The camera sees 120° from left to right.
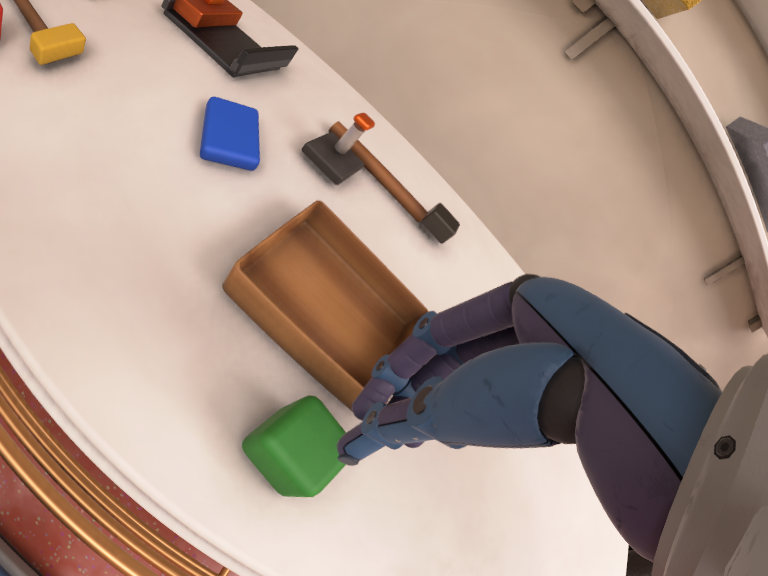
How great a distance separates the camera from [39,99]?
0.646 ft

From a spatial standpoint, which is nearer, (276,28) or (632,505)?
(632,505)

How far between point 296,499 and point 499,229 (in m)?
1.008

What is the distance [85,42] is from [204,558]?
3.710 ft

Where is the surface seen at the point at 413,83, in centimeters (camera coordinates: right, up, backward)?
(8.3, 57.5, -92.3)

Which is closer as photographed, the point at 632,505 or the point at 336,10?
the point at 632,505

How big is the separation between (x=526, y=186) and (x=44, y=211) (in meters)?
1.050

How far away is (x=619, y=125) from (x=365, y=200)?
0.791 m

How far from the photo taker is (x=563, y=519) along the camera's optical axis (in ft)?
1.282

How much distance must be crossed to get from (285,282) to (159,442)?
162 millimetres

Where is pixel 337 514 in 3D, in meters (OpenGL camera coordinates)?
(-0.034, -0.164, -0.230)

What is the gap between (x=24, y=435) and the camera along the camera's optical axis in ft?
0.860

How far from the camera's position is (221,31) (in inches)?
15.60

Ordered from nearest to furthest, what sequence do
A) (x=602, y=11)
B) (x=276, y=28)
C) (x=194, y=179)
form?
(x=194, y=179), (x=276, y=28), (x=602, y=11)

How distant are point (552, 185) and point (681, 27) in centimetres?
60.4

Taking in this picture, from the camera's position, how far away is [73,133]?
8.48 inches

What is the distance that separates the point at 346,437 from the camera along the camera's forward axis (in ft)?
0.544

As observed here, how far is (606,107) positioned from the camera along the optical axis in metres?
0.753

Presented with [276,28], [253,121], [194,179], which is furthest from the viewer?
[276,28]

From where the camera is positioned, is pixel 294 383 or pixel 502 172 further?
pixel 502 172

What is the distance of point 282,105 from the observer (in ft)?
1.367

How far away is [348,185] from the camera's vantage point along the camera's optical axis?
1.386 feet

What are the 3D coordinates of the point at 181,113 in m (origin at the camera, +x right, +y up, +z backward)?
(-0.205, 0.177, -0.305)
